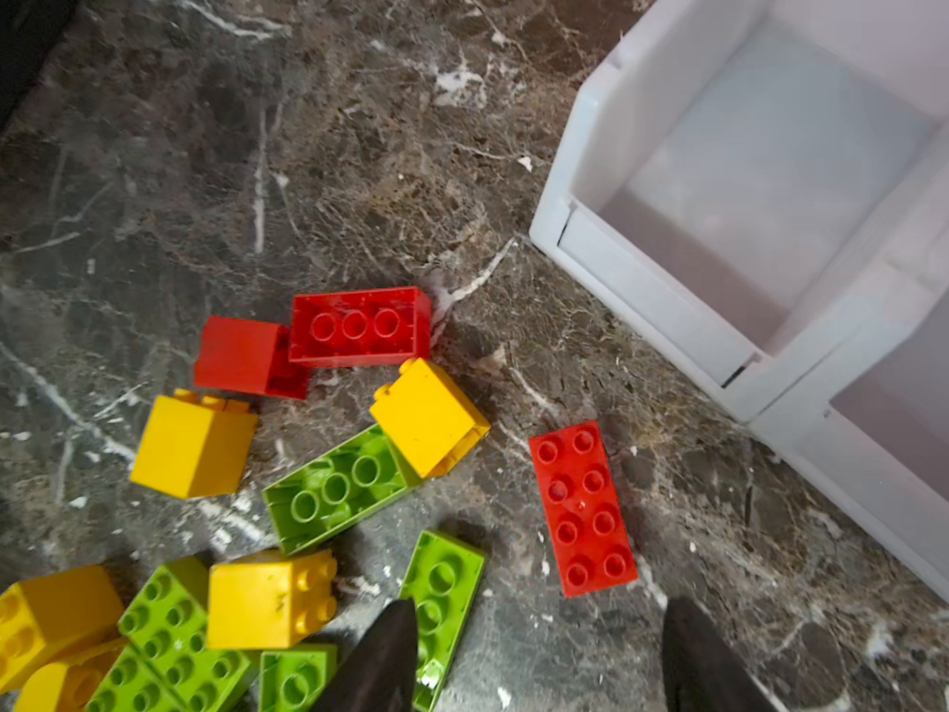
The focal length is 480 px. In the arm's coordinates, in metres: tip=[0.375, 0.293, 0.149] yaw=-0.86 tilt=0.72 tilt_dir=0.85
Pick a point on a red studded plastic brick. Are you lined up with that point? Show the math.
Red studded plastic brick: at (595, 565)
Spot straight below the gripper: (570, 545)
Gap right in the image ≈ 0.011 m
Gap up in the image ≈ -0.008 m
Image right, in the arm's axes = (cos(yaw), sin(yaw)) = (cos(-0.86), sin(-0.86)) = (0.652, -0.758)
Image up, in the arm's axes = (-sin(yaw), cos(yaw)) = (0.758, 0.652)
Move = gap right * image right + gap up * image up = 0.011 * (0.652, -0.758) + (-0.008) * (0.758, 0.652) = (0.001, -0.014) m
Target = tip + move = (0.375, 0.293) + (0.001, -0.014) = (0.376, 0.279) m
Length of the move = sqrt(0.001^2 + (-0.014)^2) = 0.014 m
Lined up (within 0.02 m)? 0.014 < 0.02, so yes
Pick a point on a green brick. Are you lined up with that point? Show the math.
Green brick: at (334, 490)
Spot straight below the gripper: (570, 545)
Gap right in the image ≈ -0.111 m
Gap up in the image ≈ 0.019 m
Image right, in the arm's axes = (cos(yaw), sin(yaw)) = (cos(-0.86), sin(-0.86)) = (0.652, -0.758)
Image up, in the arm's axes = (-sin(yaw), cos(yaw)) = (0.758, 0.652)
Move = gap right * image right + gap up * image up = -0.111 * (0.652, -0.758) + 0.019 * (0.758, 0.652) = (-0.058, 0.097) m
Target = tip + move = (0.375, 0.293) + (-0.058, 0.097) = (0.317, 0.390) m
Length of the move = sqrt((-0.058)^2 + 0.097^2) = 0.113 m
Lined up (within 0.02 m)? 0.113 >= 0.02, so no
